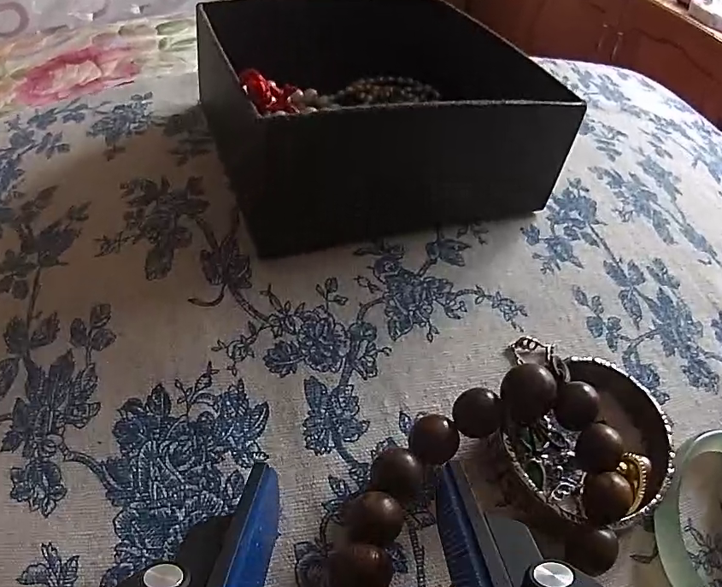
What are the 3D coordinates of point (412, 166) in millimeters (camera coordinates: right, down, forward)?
(17, -43, 173)

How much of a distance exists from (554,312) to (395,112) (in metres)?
0.091

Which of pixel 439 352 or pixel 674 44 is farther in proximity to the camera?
pixel 674 44

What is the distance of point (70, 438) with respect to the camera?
0.128 m

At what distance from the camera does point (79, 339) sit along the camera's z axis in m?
0.151

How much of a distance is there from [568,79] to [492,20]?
1.563 m

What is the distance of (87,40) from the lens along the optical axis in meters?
1.004

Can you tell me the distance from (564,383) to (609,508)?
37mm

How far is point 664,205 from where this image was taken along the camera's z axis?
0.251m

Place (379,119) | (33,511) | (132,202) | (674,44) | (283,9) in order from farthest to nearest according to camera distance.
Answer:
(674,44), (283,9), (132,202), (379,119), (33,511)

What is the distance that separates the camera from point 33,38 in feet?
3.329

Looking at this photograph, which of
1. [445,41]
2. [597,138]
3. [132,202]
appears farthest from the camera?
[597,138]

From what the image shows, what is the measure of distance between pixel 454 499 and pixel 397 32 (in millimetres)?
243

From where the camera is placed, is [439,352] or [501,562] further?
[439,352]

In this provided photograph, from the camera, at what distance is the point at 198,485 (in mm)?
125

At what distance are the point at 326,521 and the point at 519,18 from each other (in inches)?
71.12

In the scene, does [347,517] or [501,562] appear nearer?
[501,562]

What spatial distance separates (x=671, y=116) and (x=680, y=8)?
1213mm

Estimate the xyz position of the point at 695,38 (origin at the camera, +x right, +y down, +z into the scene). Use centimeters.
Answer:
(83.6, -67.0, 101.7)

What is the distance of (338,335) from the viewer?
0.164 meters

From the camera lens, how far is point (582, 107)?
0.180 m

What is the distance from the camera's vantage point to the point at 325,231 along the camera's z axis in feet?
0.596

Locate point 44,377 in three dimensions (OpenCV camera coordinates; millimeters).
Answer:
(-98, 24, 140)
